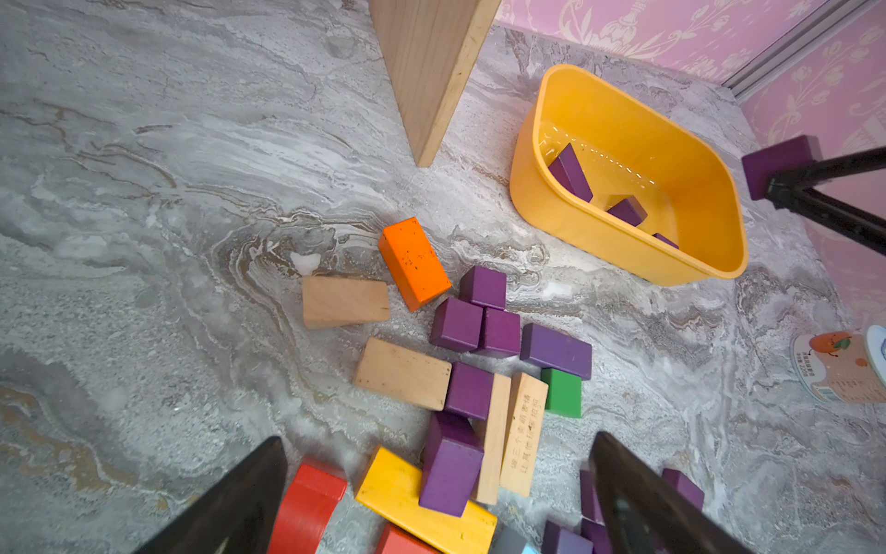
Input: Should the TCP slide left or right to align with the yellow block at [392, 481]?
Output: left
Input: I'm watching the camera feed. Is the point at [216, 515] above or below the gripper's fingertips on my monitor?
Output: below
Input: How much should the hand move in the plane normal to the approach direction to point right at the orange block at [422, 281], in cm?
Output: left: 1.2 centimetres, down: 2.1 centimetres
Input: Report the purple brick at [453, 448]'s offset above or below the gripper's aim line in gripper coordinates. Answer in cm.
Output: down: 8.8 centimetres
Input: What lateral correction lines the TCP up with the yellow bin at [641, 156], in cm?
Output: right: 24.3 centimetres
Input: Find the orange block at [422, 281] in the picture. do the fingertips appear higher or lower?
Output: lower
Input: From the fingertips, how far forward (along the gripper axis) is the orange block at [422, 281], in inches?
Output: 5.4 inches
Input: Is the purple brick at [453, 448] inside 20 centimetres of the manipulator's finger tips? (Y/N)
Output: Y
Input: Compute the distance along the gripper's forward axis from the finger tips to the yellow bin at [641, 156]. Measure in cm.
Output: 32.8 centimetres
